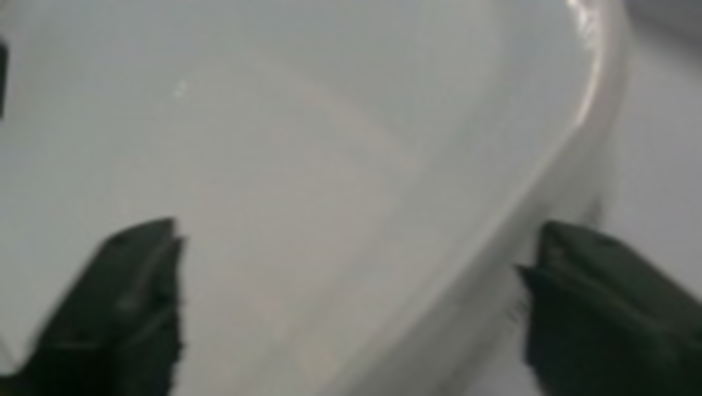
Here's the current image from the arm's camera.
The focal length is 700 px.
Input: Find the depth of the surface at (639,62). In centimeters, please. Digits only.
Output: 18.6
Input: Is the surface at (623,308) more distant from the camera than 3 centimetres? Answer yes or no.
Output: Yes.
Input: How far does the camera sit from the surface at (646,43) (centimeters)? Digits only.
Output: 18.9
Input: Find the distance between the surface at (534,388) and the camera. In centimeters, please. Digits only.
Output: 15.4
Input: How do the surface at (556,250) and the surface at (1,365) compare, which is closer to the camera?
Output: surface at (556,250)
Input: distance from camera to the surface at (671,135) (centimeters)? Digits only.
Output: 17.5
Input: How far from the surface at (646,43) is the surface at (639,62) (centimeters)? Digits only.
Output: 0.6
